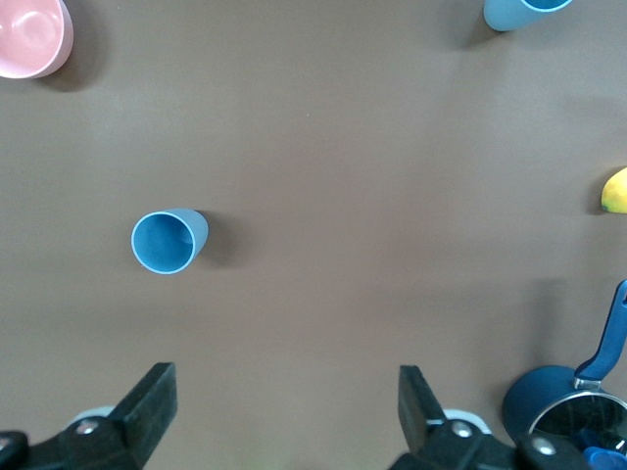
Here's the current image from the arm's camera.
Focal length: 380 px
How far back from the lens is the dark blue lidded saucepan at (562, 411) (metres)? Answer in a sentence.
From where the picture was taken, the dark blue lidded saucepan at (562, 411) is about 0.539 m away.

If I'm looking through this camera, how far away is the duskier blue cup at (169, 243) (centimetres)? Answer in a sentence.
The distance between the lens and the duskier blue cup at (169, 243) is 53.5 cm.

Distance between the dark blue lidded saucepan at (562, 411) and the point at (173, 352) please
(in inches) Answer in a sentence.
The point at (173, 352) lies at a distance from the dark blue lidded saucepan at (562, 411) of about 23.2 in.

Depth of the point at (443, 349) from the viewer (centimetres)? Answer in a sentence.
In camera coordinates, the point at (443, 349) has a depth of 60.4 cm.

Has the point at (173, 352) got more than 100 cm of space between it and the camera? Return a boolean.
false

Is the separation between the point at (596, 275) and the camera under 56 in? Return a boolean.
true

